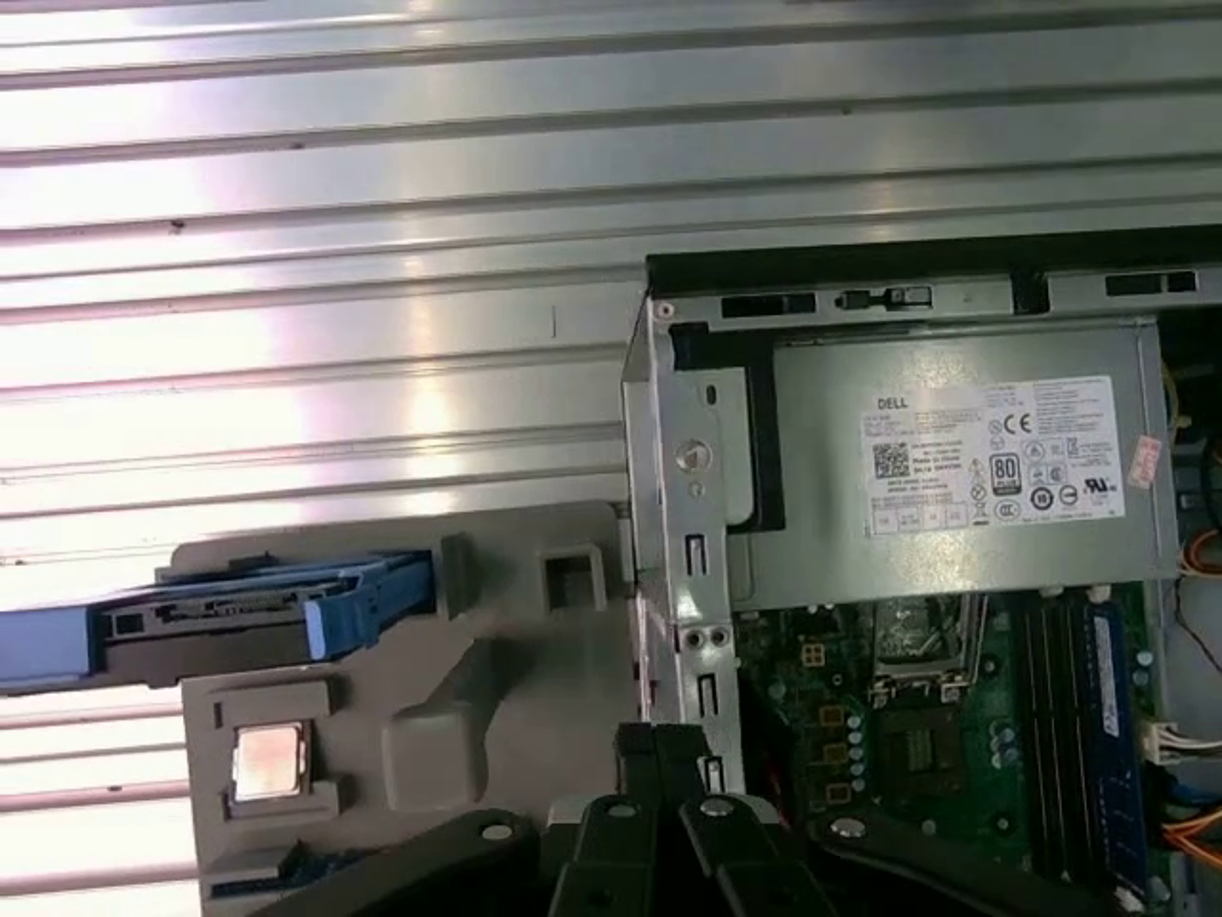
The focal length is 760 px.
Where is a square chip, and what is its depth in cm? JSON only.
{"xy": [270, 761], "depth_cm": 35.3}
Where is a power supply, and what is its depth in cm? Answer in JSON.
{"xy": [955, 476], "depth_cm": 22.3}
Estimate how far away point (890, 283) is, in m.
0.214
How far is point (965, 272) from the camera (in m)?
0.215
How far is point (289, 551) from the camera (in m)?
0.370
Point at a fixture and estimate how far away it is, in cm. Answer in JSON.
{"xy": [518, 688], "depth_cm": 36.8}
